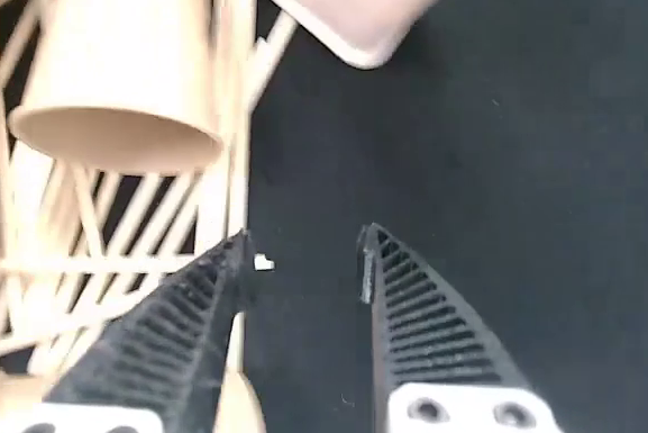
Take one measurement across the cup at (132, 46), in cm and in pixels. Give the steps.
Actual size ≈ 6.1 cm
Endpoints: (38, 46), (210, 46)
Apparent size = 210 − 38 = 172 px
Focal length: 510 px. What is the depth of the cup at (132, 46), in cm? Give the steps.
Distance = focal length × actual size / apparent size = 510 × 6.1 / 172 = 18.1 cm
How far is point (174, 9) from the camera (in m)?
0.185
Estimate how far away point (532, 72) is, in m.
0.286
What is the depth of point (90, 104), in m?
0.155
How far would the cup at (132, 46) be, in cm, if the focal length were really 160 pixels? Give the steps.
Distance = focal length × actual size / apparent size = 160 × 6.1 / 172 = 5.7 cm
